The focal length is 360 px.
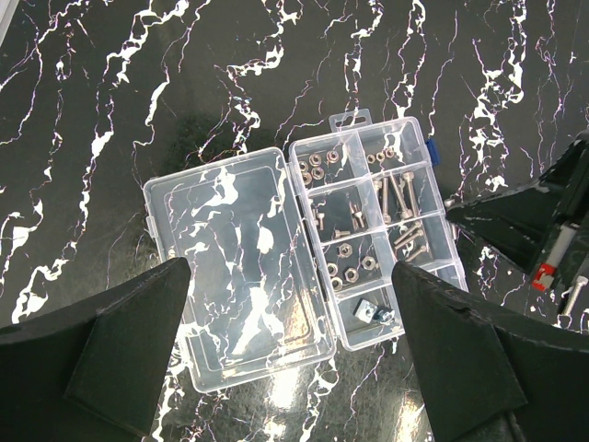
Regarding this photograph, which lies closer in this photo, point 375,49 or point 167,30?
point 167,30

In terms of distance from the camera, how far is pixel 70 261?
1.070ft

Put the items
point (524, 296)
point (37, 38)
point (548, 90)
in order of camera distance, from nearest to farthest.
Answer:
point (37, 38) → point (524, 296) → point (548, 90)

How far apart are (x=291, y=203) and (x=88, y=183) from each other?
0.634ft

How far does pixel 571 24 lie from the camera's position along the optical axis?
1.453ft

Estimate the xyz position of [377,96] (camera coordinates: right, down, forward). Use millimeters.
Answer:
(90, -140, 391)

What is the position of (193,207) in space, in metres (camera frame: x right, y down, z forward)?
(-0.099, -0.016, 0.348)

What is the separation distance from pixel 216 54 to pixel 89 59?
0.122 metres

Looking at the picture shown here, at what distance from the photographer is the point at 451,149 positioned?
0.399 meters

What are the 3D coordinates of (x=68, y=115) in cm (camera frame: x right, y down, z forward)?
(-21.6, -10.4, 33.8)

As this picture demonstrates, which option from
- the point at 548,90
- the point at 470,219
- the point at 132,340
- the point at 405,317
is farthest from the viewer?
the point at 548,90

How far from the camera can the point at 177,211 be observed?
0.345 m

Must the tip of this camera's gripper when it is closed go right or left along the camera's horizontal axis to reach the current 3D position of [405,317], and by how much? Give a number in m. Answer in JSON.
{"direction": "right", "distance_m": 0.044}

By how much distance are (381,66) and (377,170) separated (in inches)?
4.67

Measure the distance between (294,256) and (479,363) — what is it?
0.280 meters

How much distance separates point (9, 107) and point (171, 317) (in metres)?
0.332

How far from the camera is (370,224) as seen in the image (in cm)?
36.4

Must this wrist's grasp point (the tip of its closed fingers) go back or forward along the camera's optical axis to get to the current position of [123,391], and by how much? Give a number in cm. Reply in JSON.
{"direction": "back", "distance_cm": 5.6}

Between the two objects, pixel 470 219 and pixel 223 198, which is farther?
pixel 223 198

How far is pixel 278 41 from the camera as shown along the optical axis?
0.379 meters

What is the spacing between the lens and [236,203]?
35.5cm

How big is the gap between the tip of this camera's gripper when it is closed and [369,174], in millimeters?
214

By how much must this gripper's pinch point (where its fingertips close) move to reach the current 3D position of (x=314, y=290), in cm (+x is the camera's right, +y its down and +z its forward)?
(2.0, 4.6, 20.9)

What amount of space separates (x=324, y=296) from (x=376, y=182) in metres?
0.127

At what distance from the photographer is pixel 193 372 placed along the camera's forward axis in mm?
333

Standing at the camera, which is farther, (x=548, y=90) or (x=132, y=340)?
(x=548, y=90)

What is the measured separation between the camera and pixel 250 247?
353 mm
